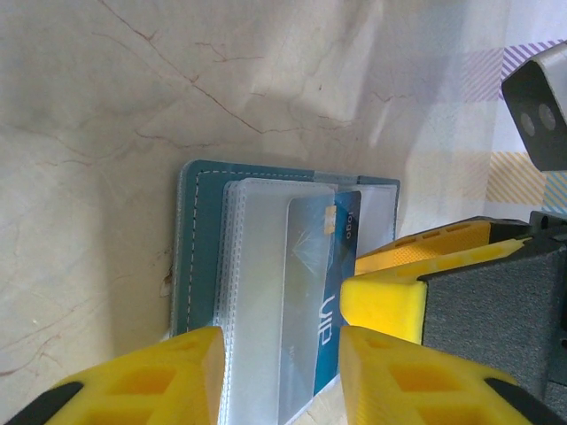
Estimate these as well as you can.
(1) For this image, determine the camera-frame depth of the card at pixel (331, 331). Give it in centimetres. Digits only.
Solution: 14.6
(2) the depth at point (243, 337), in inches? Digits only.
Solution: 4.0
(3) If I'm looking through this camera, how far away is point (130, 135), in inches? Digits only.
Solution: 3.2
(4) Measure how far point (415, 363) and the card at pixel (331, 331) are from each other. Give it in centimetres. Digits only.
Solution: 7.8
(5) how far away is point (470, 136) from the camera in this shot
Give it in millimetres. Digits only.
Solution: 401
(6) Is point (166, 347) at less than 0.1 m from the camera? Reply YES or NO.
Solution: YES.
